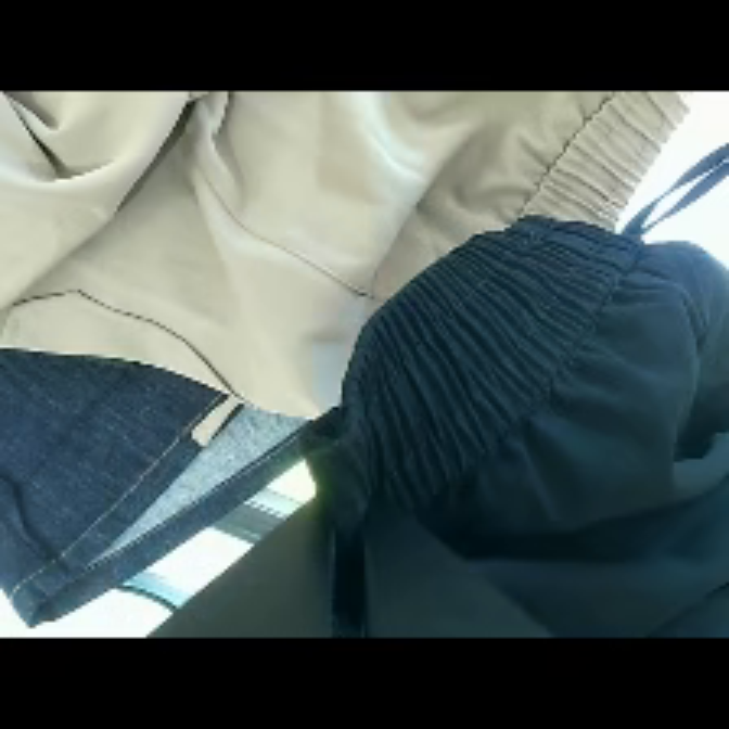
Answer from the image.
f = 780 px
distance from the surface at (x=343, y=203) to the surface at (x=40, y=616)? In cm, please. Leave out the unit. 29
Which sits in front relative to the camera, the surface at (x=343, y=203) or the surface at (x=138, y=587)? surface at (x=343, y=203)
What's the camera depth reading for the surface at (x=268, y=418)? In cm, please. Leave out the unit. 43
